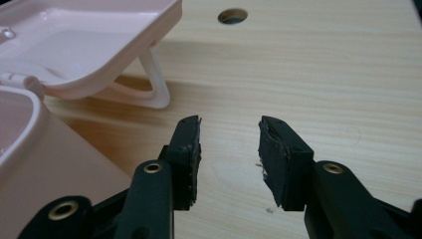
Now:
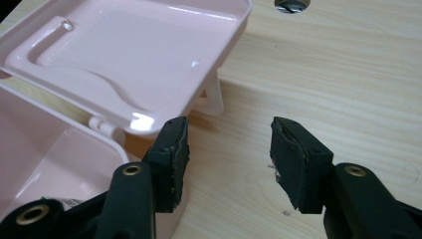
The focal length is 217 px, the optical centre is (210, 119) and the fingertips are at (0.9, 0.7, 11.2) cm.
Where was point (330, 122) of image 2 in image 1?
[275, 102]
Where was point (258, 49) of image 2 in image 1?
[204, 53]
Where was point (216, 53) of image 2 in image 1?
[143, 26]
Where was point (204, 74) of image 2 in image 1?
[130, 39]
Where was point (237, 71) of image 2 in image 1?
[186, 72]
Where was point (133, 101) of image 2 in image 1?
[64, 76]
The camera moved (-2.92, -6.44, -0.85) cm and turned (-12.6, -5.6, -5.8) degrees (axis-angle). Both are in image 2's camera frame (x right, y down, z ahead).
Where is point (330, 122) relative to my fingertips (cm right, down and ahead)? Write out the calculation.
Match in image 1: (275, 102)
Lens distortion: small
Without the rotation = (275, 102) rotated by (12.6, 5.6, 5.8) degrees = (306, 59)
Disparity in y = 59 - 122 = -63 px
Pixels from centre = 59 - 119 = -60 px
Depth = (focal length · move down - pixels from centre · move ahead) / disparity = (217 · (-6.44) - (-60) · (-0.85)) / (-63) = (-1397.48 - 51) / (-63) = -1448.48 / (-63) = 23.0 cm
Right of the camera = (x - centre x) · depth / focal length = (330 - 210) · 23.0 / 217 = 12.7 cm
Down from the camera = (y - centre y) · depth / focal length = (122 - 119) · 23.0 / 217 = 0.3 cm
Offset = (right, down, depth) - fingertips = (12.7, 0.3, 23.0) - (0.9, 0.7, 11.2) = (11.8, -0.4, 11.8) cm
Between the fingers? no
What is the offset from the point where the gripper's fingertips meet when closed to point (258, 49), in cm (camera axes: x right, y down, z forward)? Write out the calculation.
Match in image 1: (204, 53)
Lens distortion: small
Without the rotation = (204, 53) rotated by (12.6, 5.6, 5.8) degrees = (236, -3)
Disparity in y = -3 - 49 = -52 px
Pixels from centre = -3 - 119 = -122 px
Depth = (focal length · move down - pixels from centre · move ahead) / disparity = (217 · (-6.44) - (-122) · (-0.85)) / (-52) = (-1397.48 - 103.7) / (-52) = -1501.18 / (-52) = 28.9 cm
Right of the camera = (x - centre x) · depth / focal length = (258 - 210) · 28.9 / 217 = 6.4 cm
Down from the camera = (y - centre y) · depth / focal length = (49 - 119) · 28.9 / 217 = -9.3 cm
Offset = (right, down, depth) - fingertips = (6.4, -9.3, 28.9) - (0.9, 0.7, 11.2) = (5.5, -10.0, 17.7) cm
Between the fingers? no
